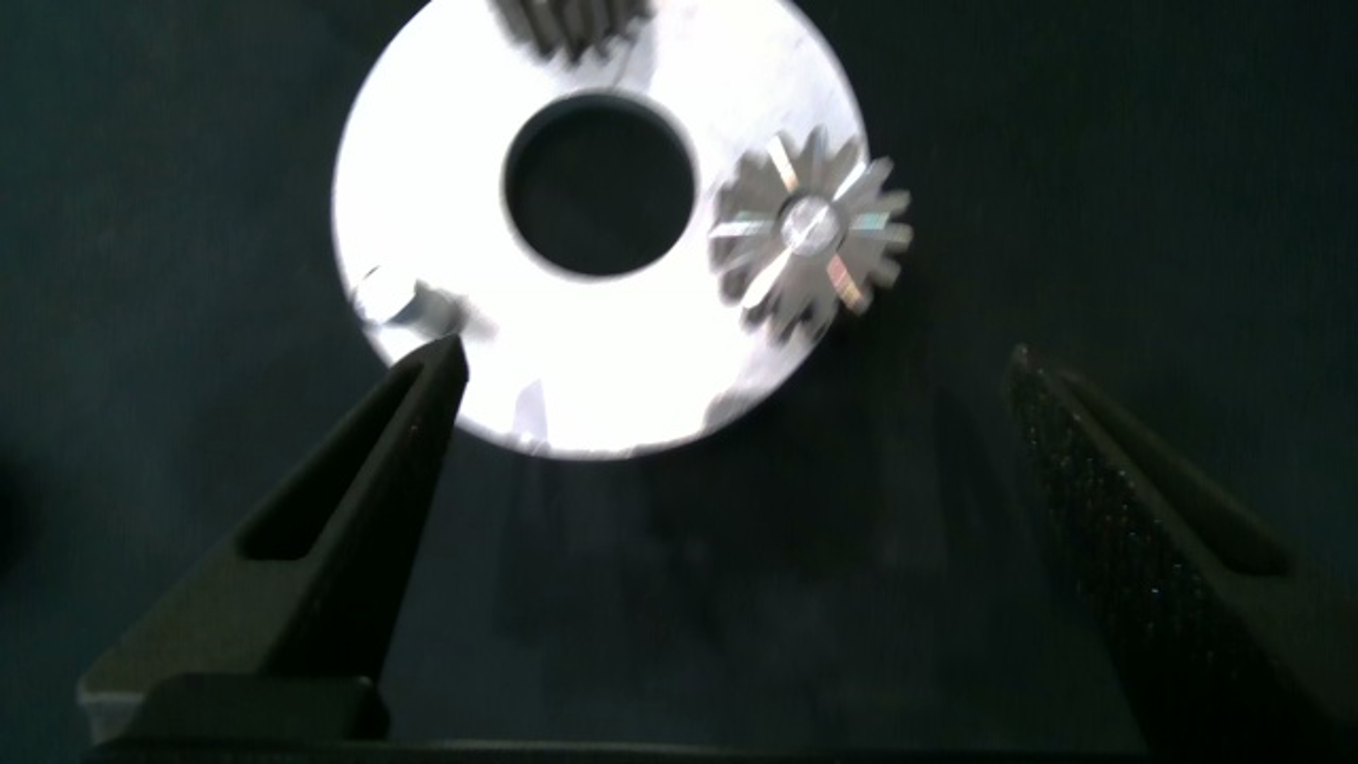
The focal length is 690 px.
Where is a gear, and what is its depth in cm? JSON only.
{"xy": [809, 234], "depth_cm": 14.4}
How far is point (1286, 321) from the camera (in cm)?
17.6
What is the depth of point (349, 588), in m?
0.077
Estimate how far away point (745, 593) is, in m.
0.174
